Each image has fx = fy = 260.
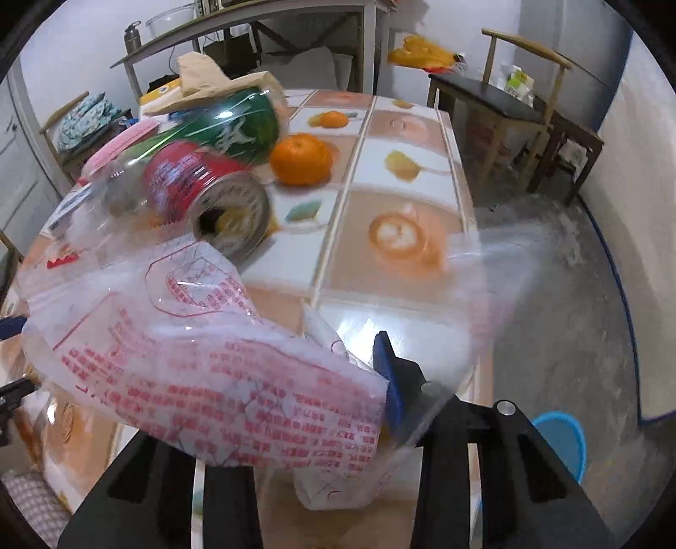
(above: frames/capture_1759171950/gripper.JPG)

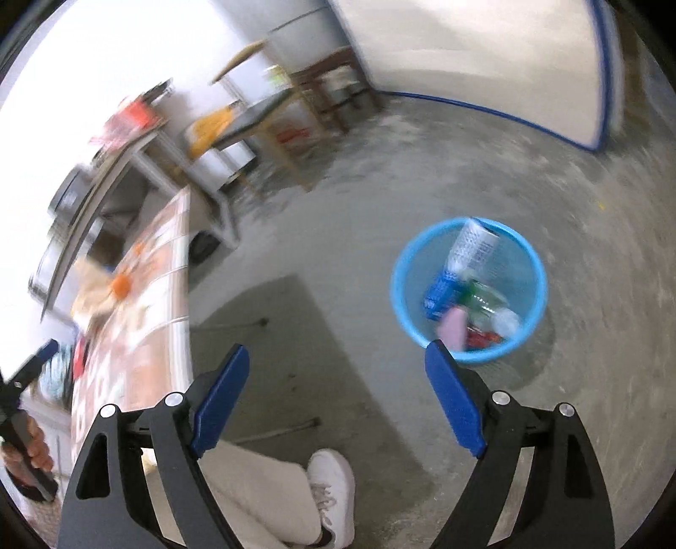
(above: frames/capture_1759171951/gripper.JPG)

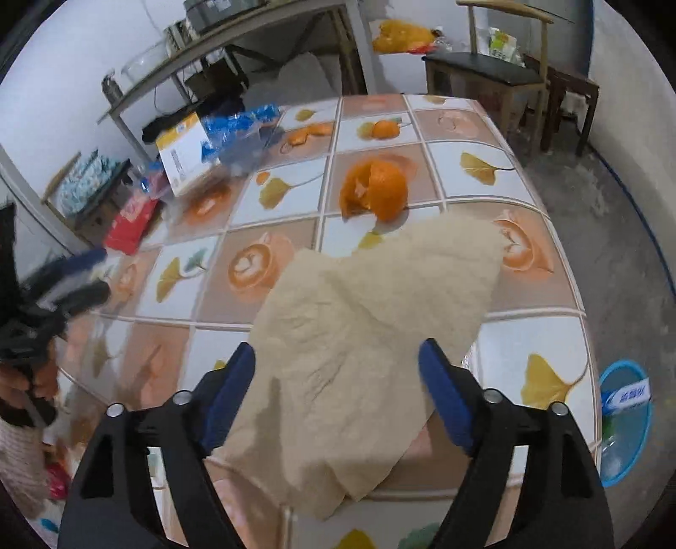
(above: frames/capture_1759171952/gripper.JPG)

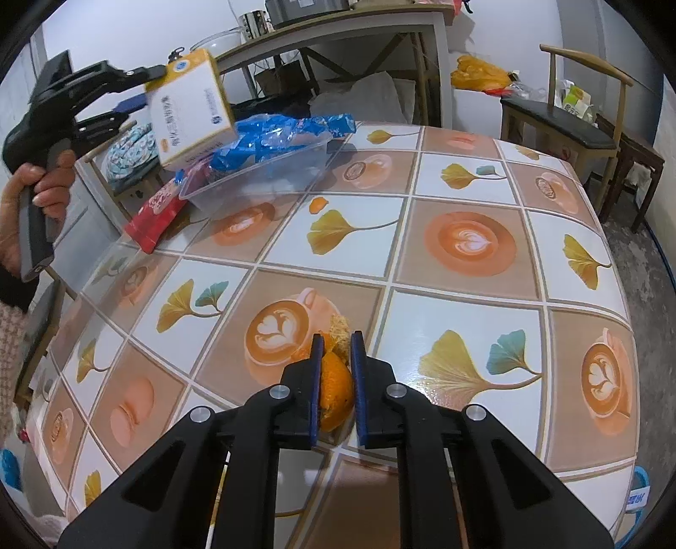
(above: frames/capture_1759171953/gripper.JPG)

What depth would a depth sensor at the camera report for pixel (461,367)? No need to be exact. Roughly 11 cm
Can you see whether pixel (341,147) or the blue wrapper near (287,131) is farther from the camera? Pixel (341,147)
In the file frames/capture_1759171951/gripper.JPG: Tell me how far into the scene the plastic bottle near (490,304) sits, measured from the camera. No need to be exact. Roughly 40 cm
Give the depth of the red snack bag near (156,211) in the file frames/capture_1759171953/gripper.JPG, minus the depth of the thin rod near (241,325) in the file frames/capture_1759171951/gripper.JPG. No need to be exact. -63 cm
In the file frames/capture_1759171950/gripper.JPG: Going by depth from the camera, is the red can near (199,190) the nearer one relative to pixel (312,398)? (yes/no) No
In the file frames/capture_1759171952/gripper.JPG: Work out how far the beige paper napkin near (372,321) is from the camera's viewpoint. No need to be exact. Roughly 16 cm
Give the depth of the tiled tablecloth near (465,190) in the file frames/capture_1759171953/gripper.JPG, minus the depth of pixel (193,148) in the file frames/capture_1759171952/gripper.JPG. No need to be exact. -9 cm
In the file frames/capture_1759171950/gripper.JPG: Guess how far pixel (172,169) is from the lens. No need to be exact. Roughly 12 cm
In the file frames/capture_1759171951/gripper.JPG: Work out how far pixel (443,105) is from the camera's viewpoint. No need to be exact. Roughly 102 cm
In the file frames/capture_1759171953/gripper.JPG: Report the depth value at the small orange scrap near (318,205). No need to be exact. Roughly 23 cm
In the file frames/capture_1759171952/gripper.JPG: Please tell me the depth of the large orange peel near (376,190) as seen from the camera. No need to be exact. Roughly 19 cm
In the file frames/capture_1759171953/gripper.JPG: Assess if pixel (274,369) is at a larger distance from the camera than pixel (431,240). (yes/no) No
